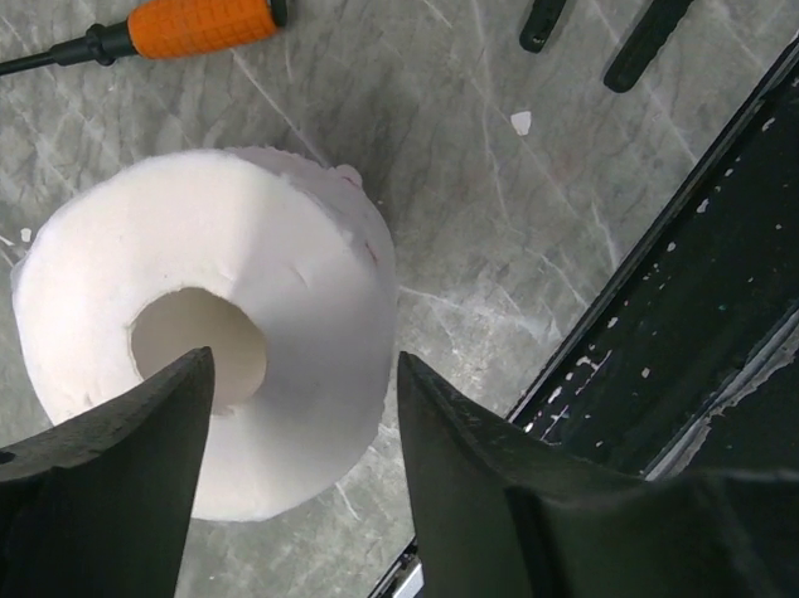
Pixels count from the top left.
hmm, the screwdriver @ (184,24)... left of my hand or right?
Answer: Left, no doubt.
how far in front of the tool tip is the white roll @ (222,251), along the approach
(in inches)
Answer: It's 0.8 in.
